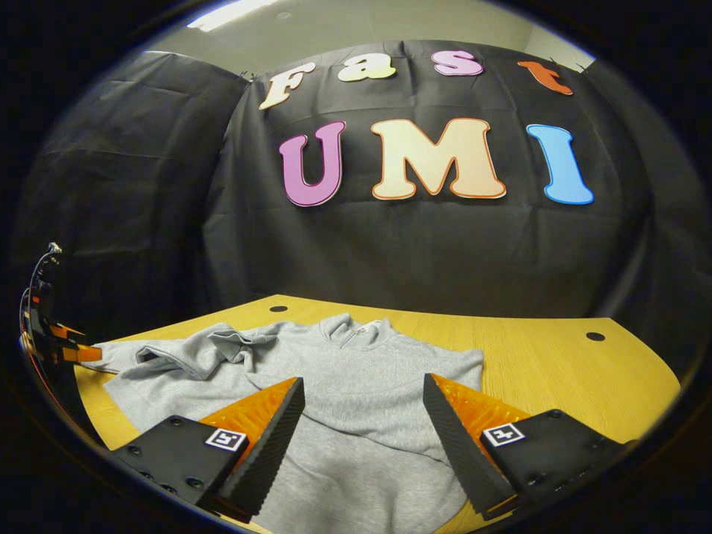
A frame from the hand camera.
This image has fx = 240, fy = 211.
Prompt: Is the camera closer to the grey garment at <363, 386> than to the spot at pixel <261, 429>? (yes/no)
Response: no

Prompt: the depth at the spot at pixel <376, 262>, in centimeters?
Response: approx. 70.2 cm

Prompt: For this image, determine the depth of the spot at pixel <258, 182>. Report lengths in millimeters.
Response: approx. 851 mm

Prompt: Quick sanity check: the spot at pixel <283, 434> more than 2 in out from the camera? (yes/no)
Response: yes

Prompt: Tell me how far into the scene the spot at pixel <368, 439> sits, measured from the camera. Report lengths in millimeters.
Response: approx. 194 mm

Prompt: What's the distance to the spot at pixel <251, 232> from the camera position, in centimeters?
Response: approx. 90.8 cm

